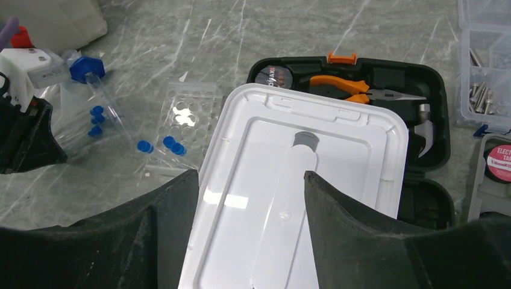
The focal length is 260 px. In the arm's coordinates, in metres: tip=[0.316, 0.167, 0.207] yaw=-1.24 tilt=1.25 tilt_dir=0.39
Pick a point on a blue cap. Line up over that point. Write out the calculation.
Blue cap: pixel (144, 147)
Spot straight below the gripper: (280, 210)
Gap right in the picture ~ -0.146 m
Gap up in the picture ~ 0.066 m
Picture right, in the arm's axes = (cos(yaw), sin(yaw)) = (cos(-1.24), sin(-1.24)) = (0.325, -0.946)
Picture up, in the arm's axes = (-sin(yaw), cos(yaw)) = (0.946, 0.325)
Move = gap right * picture right + gap up * picture up = -0.146 * (0.325, -0.946) + 0.066 * (0.946, 0.325) = (0.015, 0.160) m
Target = tip + move = (0.316, 0.167) + (0.015, 0.160) = (0.331, 0.327) m
Length of the move = sqrt(0.015**2 + 0.160**2) = 0.161 m
Lined up before moving (within 0.02 m)? 0.161 >= 0.02, so no
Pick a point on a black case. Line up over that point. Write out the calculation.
Black case: pixel (426, 208)
Spot straight below the gripper: (280, 210)
Gap right in the picture ~ 0.167 m
Gap up in the picture ~ 0.002 m
Picture right, in the arm's axes = (cos(yaw), sin(yaw)) = (cos(-1.24), sin(-1.24)) = (0.325, -0.946)
Picture up, in the arm's axes = (-sin(yaw), cos(yaw)) = (0.946, 0.325)
Move = gap right * picture right + gap up * picture up = 0.167 * (0.325, -0.946) + 0.002 * (0.946, 0.325) = (0.056, -0.157) m
Target = tip + move = (0.316, 0.167) + (0.056, -0.157) = (0.372, 0.010) m
Length of the move = sqrt(0.056**2 + (-0.157)**2) = 0.167 m
Lined up before moving (within 0.02 m)? 0.167 >= 0.02, so no
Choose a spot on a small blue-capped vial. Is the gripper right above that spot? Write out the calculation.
Small blue-capped vial: pixel (96, 111)
Spot straight below the gripper: (280, 210)
Gap right in the picture ~ -0.278 m
Gap up in the picture ~ 0.155 m
Picture right, in the arm's axes = (cos(yaw), sin(yaw)) = (cos(-1.24), sin(-1.24)) = (0.325, -0.946)
Picture up, in the arm's axes = (-sin(yaw), cos(yaw)) = (0.946, 0.325)
Move = gap right * picture right + gap up * picture up = -0.278 * (0.325, -0.946) + 0.155 * (0.946, 0.325) = (0.056, 0.313) m
Target = tip + move = (0.316, 0.167) + (0.056, 0.313) = (0.372, 0.480) m
Length of the move = sqrt(0.056**2 + 0.313**2) = 0.318 m
Lined up (within 0.02 m)? 0.318 >= 0.02, so no
